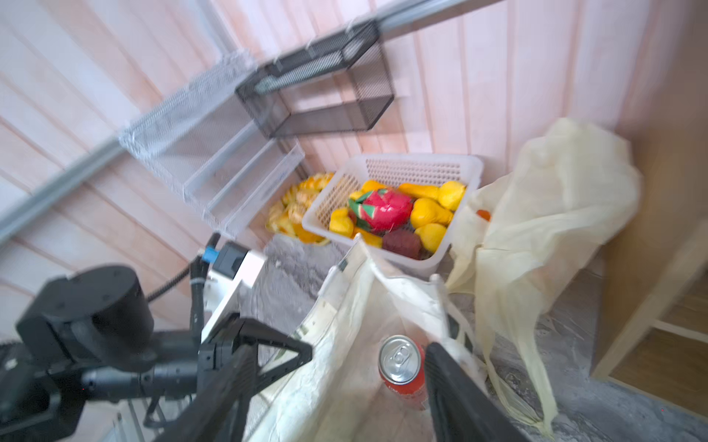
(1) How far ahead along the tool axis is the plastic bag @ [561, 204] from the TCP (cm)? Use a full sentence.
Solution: Measured along the approach axis, the fingertips are short of the plastic bag @ [561, 204] by 19.4 centimetres.
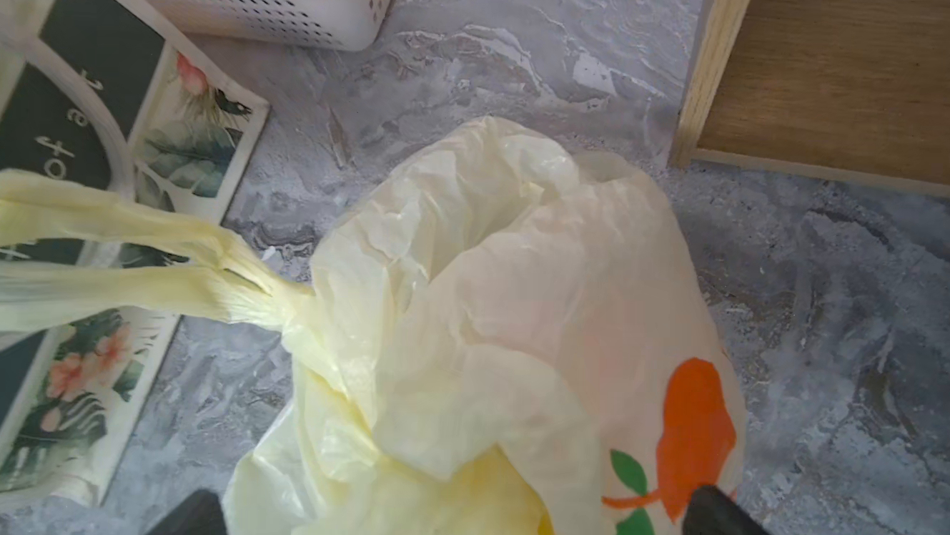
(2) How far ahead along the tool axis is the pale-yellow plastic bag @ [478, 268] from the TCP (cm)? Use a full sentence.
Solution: Measured along the approach axis, the fingertips are short of the pale-yellow plastic bag @ [478, 268] by 5.0 centimetres.
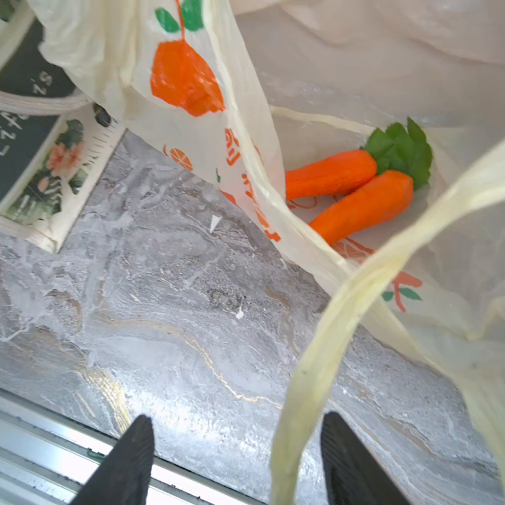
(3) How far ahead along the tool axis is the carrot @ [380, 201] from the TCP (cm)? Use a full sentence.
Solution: Measured along the approach axis, the fingertips are short of the carrot @ [380, 201] by 18.3 centimetres.
